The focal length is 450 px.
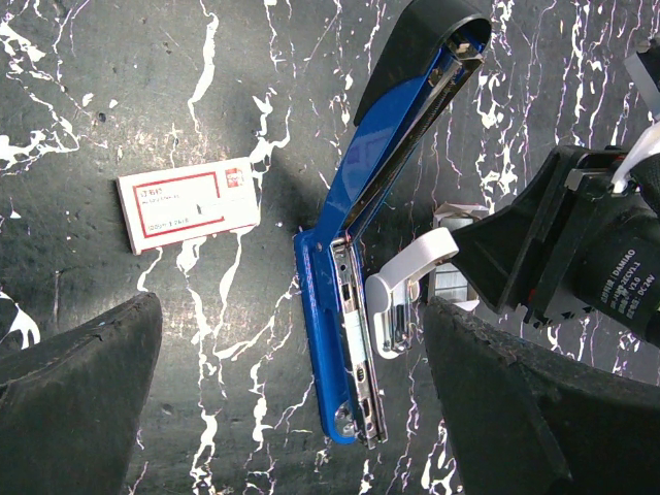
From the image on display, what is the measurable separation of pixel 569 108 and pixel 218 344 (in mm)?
366

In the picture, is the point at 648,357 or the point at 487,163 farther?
the point at 648,357

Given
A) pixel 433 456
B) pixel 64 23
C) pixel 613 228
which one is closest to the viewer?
pixel 64 23

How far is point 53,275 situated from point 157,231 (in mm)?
55

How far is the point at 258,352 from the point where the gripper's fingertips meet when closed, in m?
0.137

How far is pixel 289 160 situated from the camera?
0.885 feet

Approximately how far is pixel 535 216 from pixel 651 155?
0.181 ft

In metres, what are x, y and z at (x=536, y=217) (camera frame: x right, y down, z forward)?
(0.109, -0.016, 0.243)

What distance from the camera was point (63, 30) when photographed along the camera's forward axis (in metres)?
0.199

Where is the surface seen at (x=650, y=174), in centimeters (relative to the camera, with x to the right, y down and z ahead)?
(14.5, -3.3, 21.2)

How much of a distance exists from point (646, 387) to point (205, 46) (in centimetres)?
23.8

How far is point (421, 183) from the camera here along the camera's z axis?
328 mm

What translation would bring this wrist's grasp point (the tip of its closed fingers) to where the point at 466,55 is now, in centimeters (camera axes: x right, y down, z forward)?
(6.2, -8.8, 1.4)

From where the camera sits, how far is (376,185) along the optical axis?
8.81 inches

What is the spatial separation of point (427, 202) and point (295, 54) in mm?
141

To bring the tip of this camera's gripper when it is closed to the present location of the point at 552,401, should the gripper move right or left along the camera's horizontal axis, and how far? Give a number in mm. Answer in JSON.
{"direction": "right", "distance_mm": 50}

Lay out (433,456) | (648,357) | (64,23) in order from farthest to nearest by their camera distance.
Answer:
(648,357), (433,456), (64,23)

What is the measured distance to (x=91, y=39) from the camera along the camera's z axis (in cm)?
20.6

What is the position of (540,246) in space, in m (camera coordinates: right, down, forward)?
(0.113, 0.000, 0.248)

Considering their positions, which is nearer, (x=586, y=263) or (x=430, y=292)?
(x=586, y=263)

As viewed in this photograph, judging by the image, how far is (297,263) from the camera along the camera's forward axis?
280mm

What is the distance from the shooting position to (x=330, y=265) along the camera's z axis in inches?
10.29

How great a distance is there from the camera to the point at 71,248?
21.1cm

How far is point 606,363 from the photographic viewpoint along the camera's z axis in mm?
502

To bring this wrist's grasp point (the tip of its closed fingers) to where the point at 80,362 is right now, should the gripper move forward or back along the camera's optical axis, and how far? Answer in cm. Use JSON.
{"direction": "back", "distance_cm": 5.9}

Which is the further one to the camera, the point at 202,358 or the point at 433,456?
the point at 433,456

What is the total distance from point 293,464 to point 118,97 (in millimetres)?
250
